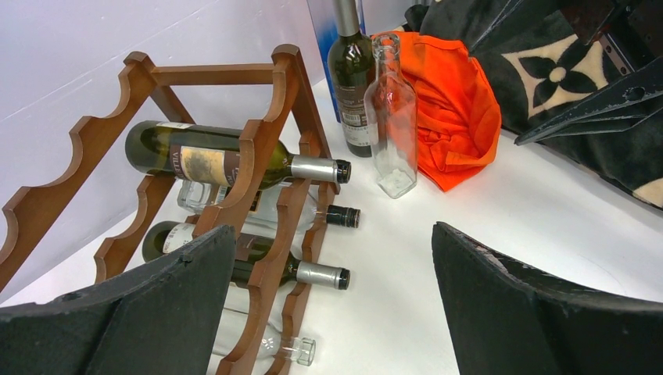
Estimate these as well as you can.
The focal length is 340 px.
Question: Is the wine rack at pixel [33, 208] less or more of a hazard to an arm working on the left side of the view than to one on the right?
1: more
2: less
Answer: 1

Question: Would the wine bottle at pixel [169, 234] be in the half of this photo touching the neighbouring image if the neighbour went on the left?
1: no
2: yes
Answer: 2

